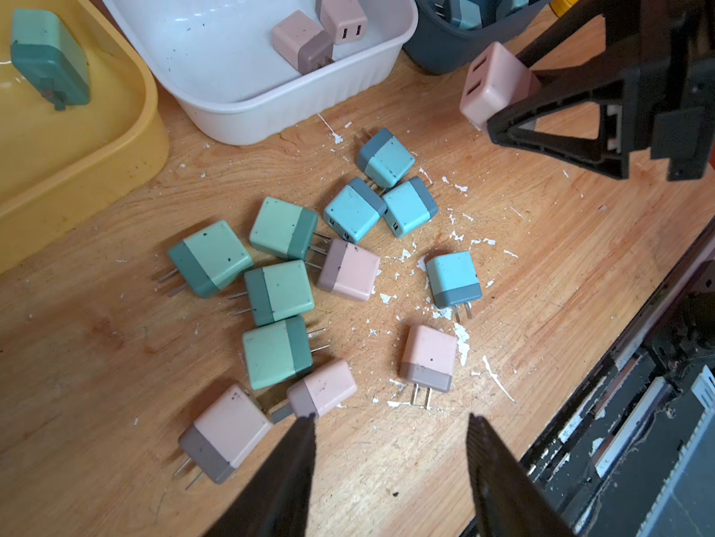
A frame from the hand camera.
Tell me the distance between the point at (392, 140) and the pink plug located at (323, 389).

22.0cm

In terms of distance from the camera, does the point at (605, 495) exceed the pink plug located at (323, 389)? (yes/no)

yes

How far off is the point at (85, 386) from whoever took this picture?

23.1cm

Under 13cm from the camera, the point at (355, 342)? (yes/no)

no

